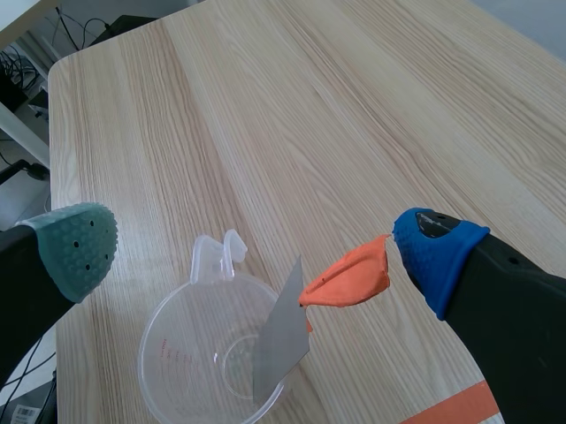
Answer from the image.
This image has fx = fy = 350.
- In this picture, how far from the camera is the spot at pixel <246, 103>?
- About 43.6 centimeters.
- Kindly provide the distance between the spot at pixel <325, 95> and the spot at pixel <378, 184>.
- About 14.3 centimeters.
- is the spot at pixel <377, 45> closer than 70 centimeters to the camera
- Yes.
